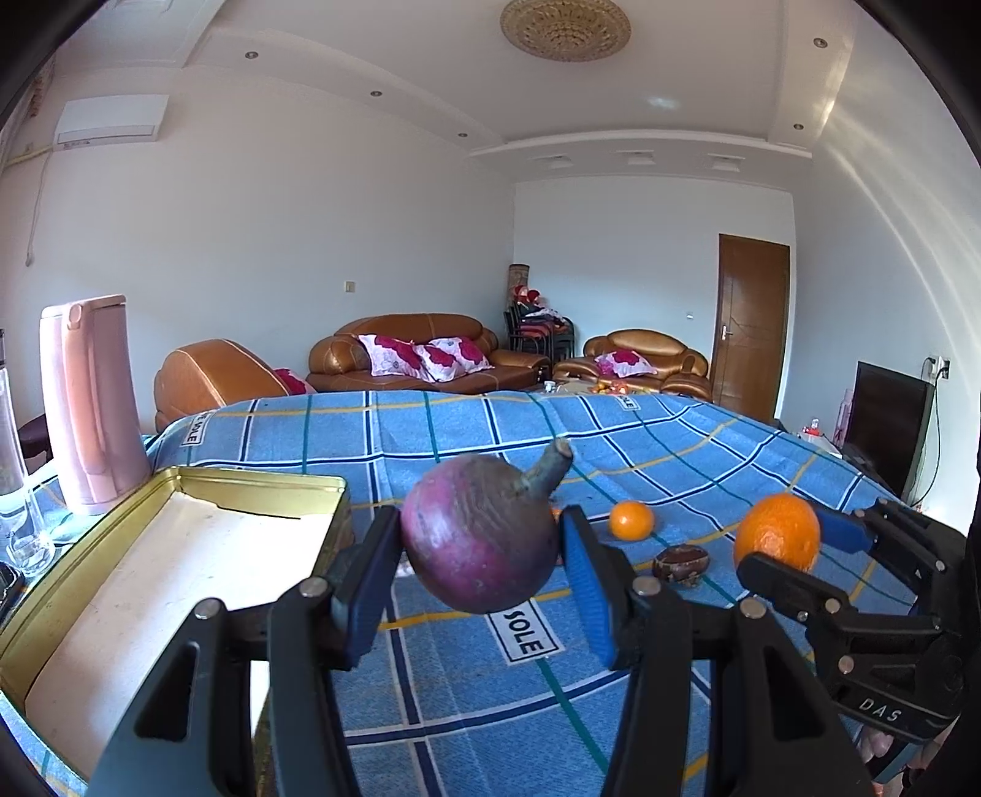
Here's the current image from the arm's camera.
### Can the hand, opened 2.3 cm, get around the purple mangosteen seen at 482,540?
no

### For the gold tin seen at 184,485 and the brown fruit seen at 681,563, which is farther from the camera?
gold tin

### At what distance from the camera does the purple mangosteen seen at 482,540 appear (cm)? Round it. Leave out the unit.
10

